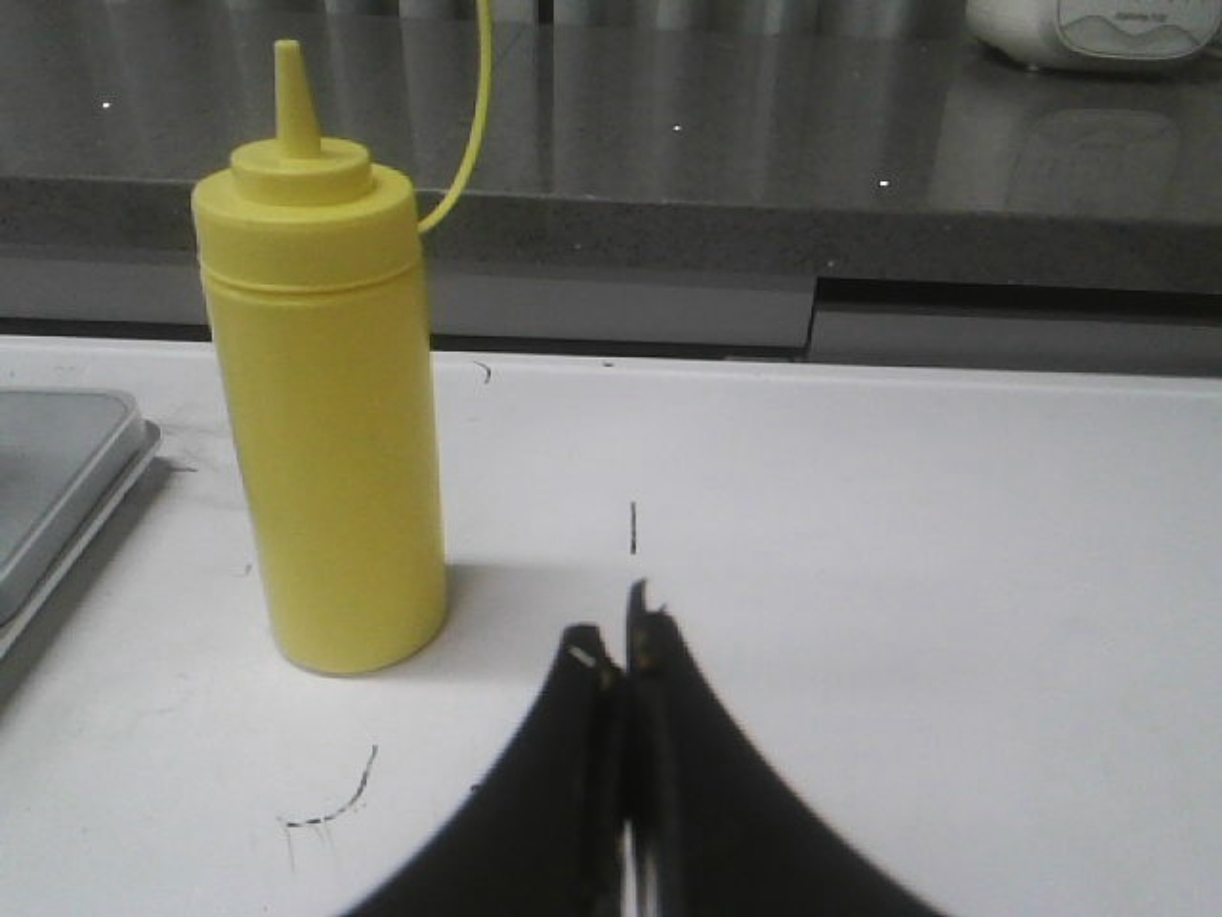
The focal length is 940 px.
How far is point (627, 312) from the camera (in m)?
0.539
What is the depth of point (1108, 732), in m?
0.319
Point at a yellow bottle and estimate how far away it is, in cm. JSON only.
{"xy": [312, 262], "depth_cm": 25.2}
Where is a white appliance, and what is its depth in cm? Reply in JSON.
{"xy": [1041, 33], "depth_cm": 82.8}
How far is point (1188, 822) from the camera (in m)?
0.289
